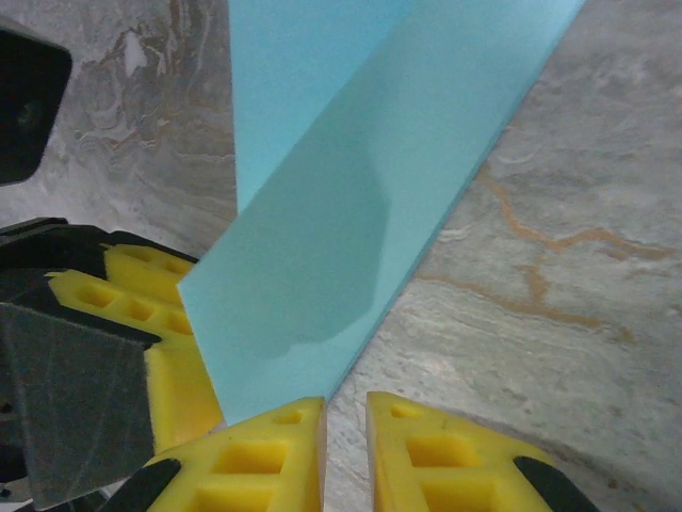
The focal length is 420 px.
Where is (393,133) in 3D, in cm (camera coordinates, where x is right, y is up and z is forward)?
(1.2, 3.0, 10.1)

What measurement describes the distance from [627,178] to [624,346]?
30 mm

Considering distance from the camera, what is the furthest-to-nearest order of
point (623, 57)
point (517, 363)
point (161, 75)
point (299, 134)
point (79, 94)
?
point (79, 94)
point (161, 75)
point (299, 134)
point (517, 363)
point (623, 57)

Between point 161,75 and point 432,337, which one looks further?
point 161,75

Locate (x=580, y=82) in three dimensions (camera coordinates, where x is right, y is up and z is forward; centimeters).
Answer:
(4.3, 3.1, 7.4)

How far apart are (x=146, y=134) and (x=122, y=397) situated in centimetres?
13.0

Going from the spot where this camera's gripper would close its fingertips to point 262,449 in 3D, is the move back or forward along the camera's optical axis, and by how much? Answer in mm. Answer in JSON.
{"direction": "back", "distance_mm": 22}

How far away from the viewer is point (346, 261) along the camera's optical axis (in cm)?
11.8

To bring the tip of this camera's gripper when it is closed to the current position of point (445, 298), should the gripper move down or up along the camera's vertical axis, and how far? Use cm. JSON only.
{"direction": "up", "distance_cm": 2.5}

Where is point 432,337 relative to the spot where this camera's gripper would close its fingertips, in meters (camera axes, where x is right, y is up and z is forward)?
(0.021, 0.015, 0.011)

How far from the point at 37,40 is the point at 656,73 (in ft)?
0.465

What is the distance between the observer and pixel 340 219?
0.383ft

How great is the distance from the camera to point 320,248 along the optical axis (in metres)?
0.123

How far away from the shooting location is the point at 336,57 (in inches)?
4.27

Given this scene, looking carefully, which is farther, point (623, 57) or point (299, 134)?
point (299, 134)

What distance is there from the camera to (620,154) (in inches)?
2.82

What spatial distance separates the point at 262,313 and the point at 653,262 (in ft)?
0.320

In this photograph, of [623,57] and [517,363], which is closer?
[623,57]

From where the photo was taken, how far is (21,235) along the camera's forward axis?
5.16 inches

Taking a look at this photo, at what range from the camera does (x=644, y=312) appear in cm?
7.3

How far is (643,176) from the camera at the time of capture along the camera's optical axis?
0.070 m

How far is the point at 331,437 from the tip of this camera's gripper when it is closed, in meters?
0.051

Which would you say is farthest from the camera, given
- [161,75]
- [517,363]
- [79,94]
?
[79,94]

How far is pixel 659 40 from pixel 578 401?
66 mm

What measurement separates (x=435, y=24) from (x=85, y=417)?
0.408 ft

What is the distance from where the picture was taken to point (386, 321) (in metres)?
0.113

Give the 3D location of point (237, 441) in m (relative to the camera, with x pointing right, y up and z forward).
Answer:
(-0.018, -0.032, 0.071)
